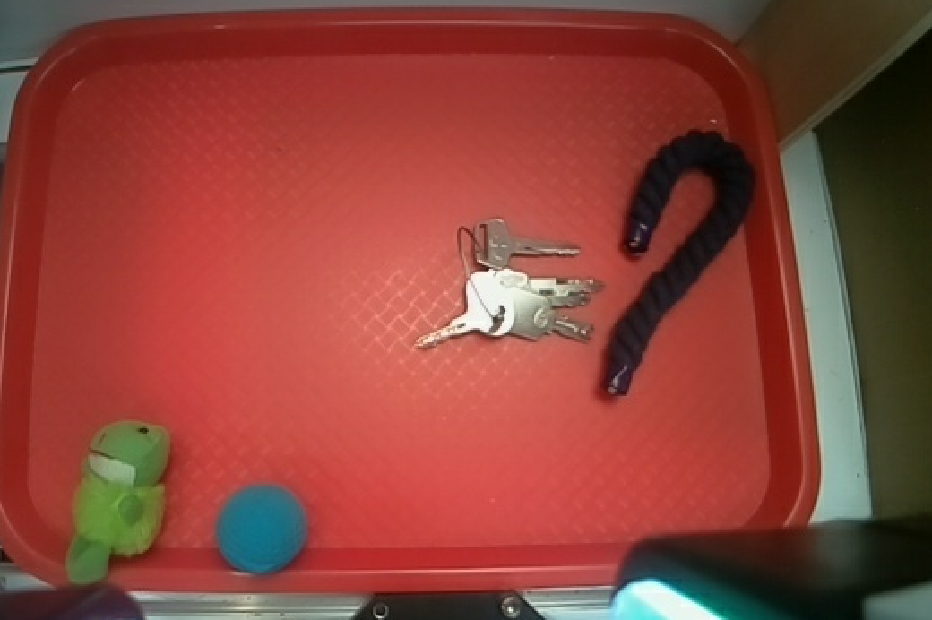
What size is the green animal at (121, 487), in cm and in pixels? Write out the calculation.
Real size ≈ 6.2 cm
Endpoints: (112, 557), (130, 422)
Size in pixels = √((130 − 112)² + (557 − 422)²) = 136 px
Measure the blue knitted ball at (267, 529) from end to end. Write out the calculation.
Real size ≈ 4.2 cm
Endpoints: (215, 529), (307, 529)
Size in pixels = 307 − 215 = 92 px
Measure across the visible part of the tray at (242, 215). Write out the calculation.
Real size ≈ 30.6 cm
Endpoints: (391, 12), (401, 589)
Size in pixels = √((401 − 391)² + (589 − 12)²) = 577 px
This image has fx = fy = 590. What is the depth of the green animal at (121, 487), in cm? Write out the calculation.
Depth = focal length × real size ÷ size in pixels = 590 × 6.2 ÷ 136 = 26.9 cm
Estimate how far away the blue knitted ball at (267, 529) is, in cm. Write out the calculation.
Depth = focal length × real size ÷ size in pixels = 590 × 4.2 ÷ 92 = 26.9 cm
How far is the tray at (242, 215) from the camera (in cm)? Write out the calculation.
Depth = focal length × real size ÷ size in pixels = 590 × 30.6 ÷ 577 = 31.3 cm
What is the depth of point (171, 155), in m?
0.325
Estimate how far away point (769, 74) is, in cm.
31.1
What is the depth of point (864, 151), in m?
0.293
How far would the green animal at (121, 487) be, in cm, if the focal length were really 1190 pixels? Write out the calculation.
Depth = focal length × real size ÷ size in pixels = 1190 × 6.2 ÷ 136 = 54.2 cm
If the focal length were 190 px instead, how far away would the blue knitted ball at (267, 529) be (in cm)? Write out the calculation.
Depth = focal length × real size ÷ size in pixels = 190 × 4.2 ÷ 92 = 8.7 cm
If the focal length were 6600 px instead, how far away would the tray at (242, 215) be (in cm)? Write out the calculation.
Depth = focal length × real size ÷ size in pixels = 6600 × 30.6 ÷ 577 = 350.0 cm
